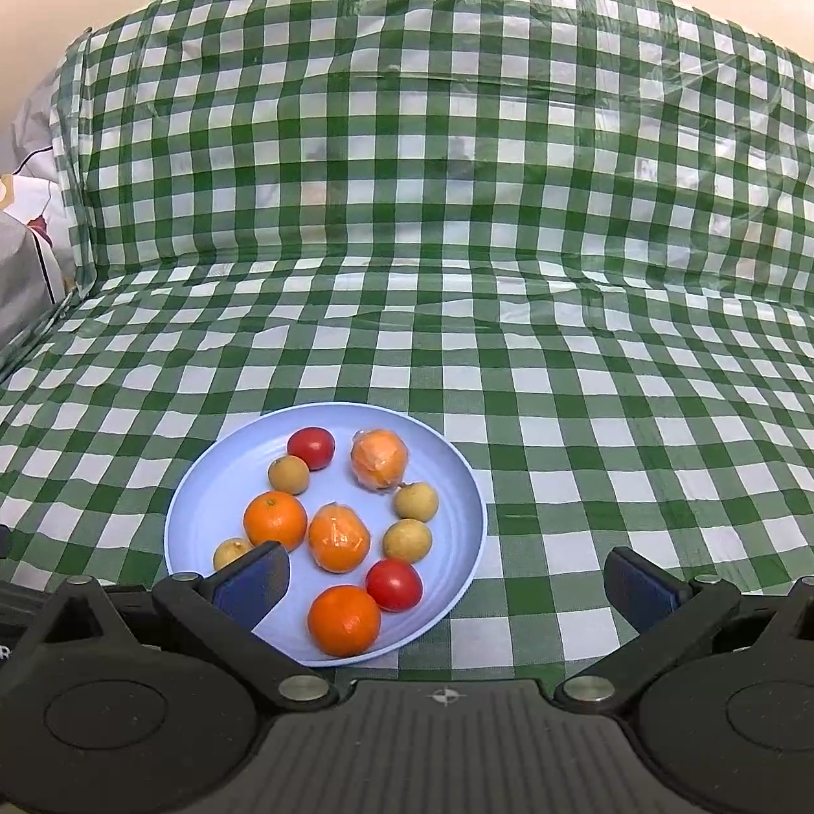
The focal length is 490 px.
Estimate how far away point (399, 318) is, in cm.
48.1
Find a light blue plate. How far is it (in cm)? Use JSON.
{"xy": [226, 478], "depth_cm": 31.2}
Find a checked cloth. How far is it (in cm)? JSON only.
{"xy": [607, 241], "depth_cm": 59.1}
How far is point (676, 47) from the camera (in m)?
0.440
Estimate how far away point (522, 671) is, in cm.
23.4
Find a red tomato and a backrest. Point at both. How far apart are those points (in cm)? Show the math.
Red tomato: pixel (392, 583), depth ≈ 24.7 cm
Backrest: pixel (644, 141), depth ≈ 51.0 cm
Difference in the image plane ≈ 54.2 cm
Depth difference = 51.0 - 24.7 = 26.3 cm
Straight-line distance = √(difference in the image plane² + depth difference²) = √(54.2² + 26.3²) = 60.2 cm
